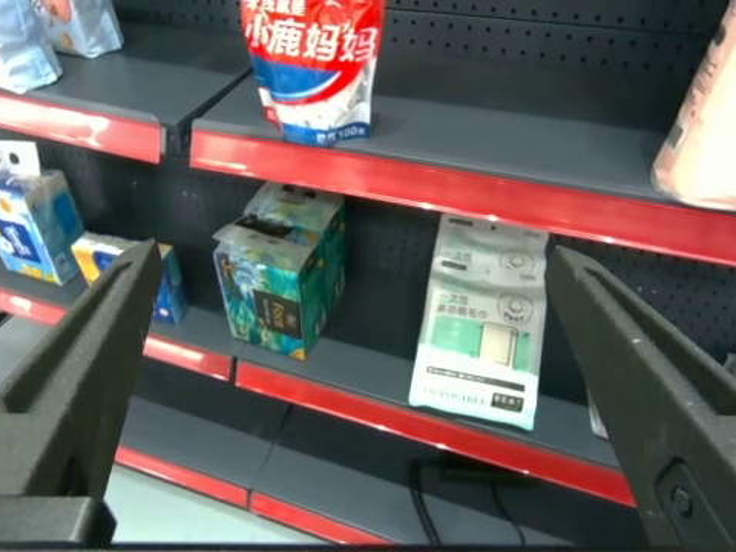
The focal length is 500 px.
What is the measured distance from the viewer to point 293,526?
924mm

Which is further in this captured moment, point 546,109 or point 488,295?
point 488,295

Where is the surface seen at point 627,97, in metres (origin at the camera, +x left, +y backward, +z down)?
(-0.293, -0.599, -0.203)

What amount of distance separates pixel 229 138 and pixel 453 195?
0.230m

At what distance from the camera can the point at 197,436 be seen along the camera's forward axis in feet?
3.233

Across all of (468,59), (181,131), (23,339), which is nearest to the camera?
(181,131)

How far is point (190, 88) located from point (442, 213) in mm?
415

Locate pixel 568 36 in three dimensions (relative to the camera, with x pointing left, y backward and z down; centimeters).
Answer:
(-24.0, -63.2, -29.0)

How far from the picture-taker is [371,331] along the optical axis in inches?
31.93

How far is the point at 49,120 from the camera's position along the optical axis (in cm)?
53.2

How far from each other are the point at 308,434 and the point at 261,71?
0.753 metres

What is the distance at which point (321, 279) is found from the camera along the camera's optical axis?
73.5cm

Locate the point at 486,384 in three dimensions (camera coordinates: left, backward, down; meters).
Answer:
(-0.162, -0.703, 0.149)

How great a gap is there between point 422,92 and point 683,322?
56.6 cm

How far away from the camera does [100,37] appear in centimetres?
62.2

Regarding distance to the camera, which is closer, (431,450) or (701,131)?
(701,131)

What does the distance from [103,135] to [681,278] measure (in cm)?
80.3

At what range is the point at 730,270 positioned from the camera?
0.746m

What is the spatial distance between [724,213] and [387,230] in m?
0.484

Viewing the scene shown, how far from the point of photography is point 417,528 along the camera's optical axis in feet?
3.004

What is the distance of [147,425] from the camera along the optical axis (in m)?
0.990

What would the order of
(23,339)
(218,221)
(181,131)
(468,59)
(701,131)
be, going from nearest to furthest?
1. (701,131)
2. (181,131)
3. (468,59)
4. (218,221)
5. (23,339)

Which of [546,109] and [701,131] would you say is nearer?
[701,131]
